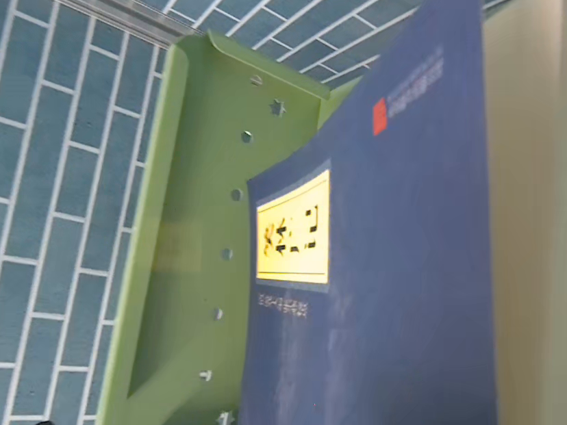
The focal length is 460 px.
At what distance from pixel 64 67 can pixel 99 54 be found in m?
0.048

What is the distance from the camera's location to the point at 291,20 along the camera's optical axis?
0.655m

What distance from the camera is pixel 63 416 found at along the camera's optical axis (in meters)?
0.693

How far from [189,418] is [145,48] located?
2.047ft

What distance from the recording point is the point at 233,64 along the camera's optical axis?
0.867ft

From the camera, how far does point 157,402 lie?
0.777 feet

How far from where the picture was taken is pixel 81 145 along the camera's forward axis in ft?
2.372

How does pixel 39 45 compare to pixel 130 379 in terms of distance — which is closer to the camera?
pixel 130 379

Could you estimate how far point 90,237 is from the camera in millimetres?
719

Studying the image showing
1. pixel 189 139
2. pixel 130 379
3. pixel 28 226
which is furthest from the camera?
pixel 28 226

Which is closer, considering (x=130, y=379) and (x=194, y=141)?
(x=130, y=379)

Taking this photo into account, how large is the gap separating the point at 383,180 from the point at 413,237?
1.8 cm

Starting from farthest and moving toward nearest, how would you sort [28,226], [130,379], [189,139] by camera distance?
1. [28,226]
2. [189,139]
3. [130,379]

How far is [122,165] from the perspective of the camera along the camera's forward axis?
743 mm

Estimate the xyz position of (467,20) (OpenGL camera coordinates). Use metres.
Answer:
(0.027, 0.026, -0.065)

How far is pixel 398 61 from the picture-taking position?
0.293 feet

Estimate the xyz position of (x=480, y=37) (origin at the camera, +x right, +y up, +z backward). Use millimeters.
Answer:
(28, 23, -62)

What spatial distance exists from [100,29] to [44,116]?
13.7 cm

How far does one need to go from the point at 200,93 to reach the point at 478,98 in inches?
8.16

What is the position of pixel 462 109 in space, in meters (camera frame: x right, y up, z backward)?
(0.027, 0.014, -0.066)

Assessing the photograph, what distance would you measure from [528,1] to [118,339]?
21.3 centimetres

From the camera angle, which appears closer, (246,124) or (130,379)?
(130,379)

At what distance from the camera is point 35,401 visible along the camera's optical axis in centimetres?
68.0
